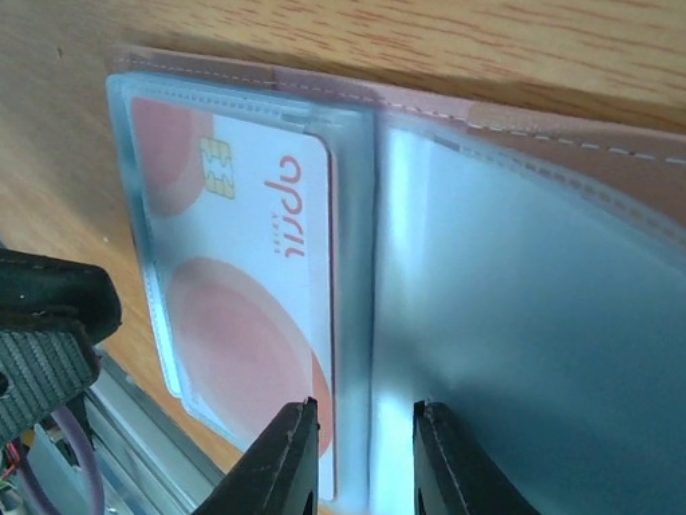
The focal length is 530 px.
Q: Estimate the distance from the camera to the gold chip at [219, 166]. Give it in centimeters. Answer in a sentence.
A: It's roughly 9.9 centimetres from the lens.
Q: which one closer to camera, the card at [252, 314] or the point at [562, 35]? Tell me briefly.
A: Should be the point at [562, 35].
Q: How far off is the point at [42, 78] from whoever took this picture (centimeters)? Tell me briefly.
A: Roughly 17.4 centimetres.
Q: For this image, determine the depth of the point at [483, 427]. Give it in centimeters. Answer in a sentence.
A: The depth is 8.9 centimetres.
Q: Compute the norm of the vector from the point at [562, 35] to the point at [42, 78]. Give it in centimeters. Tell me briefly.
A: Roughly 17.1 centimetres.
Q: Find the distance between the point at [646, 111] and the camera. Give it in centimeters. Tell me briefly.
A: 5.9 centimetres, roughly.
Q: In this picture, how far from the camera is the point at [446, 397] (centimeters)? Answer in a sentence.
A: The camera is 9.2 centimetres from the point at [446, 397].
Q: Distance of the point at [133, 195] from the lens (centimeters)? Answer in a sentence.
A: Its depth is about 12.8 centimetres.
